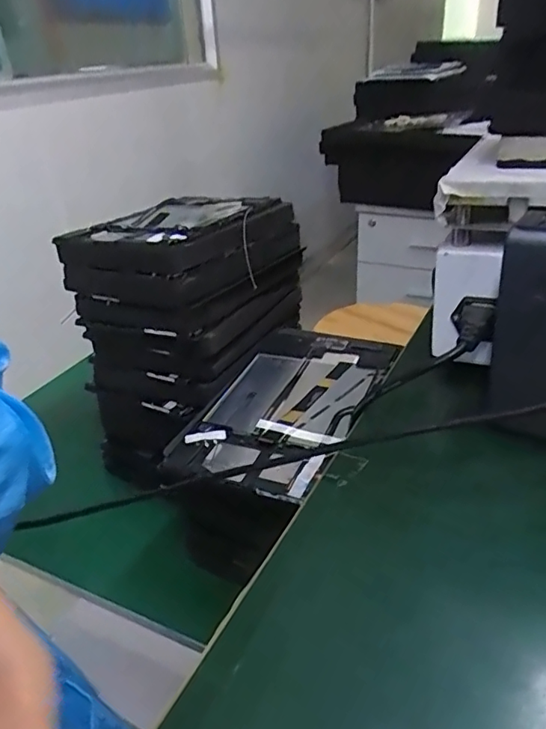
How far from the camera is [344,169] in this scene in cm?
145.1

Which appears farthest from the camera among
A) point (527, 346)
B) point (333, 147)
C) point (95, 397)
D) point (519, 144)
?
point (333, 147)

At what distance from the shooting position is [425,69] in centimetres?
143.6

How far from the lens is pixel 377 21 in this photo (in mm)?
2128

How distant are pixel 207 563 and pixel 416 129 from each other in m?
1.114

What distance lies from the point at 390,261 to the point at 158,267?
3.716ft

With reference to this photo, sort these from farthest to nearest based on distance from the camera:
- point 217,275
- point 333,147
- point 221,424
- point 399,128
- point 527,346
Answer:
point 333,147
point 399,128
point 217,275
point 221,424
point 527,346

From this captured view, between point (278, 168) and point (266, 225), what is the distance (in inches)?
43.16

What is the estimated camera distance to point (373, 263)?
1559mm

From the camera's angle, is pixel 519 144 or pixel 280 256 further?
pixel 280 256

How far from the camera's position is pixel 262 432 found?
485mm

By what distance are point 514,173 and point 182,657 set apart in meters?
0.480

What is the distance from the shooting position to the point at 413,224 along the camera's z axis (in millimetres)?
1411

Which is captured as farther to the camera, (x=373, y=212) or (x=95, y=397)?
(x=373, y=212)

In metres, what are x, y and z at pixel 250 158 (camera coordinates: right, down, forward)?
(-0.071, -0.637, 1.685)

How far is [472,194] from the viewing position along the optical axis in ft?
1.148

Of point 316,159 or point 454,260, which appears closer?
point 454,260

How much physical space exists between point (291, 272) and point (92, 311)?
0.800 feet

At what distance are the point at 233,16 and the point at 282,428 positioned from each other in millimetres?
1425

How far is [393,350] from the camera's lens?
0.585m

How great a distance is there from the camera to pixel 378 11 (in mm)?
2100

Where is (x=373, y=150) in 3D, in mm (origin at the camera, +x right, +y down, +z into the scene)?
(255, -544, 1383)

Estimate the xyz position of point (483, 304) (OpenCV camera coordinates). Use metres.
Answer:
(0.145, -0.041, 0.375)
